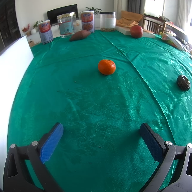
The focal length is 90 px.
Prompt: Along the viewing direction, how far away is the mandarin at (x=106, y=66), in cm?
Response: 15.5 centimeters

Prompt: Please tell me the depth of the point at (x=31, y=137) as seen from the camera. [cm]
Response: 10.3 centimeters

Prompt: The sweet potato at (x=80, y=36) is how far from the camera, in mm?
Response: 297 millimeters

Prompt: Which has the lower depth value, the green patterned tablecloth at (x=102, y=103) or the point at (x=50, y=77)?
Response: The green patterned tablecloth at (x=102, y=103)

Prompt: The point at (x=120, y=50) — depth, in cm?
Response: 23.9 centimeters

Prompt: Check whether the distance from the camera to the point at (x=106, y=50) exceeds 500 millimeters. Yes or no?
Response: No

